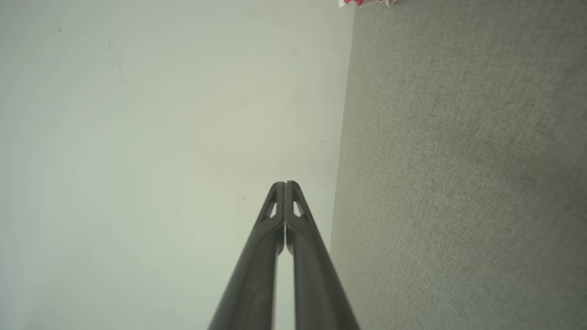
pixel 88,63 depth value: 42.9 centimetres.
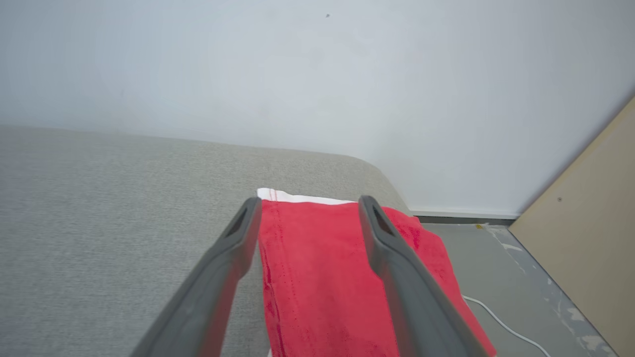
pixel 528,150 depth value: 72.8 centimetres.
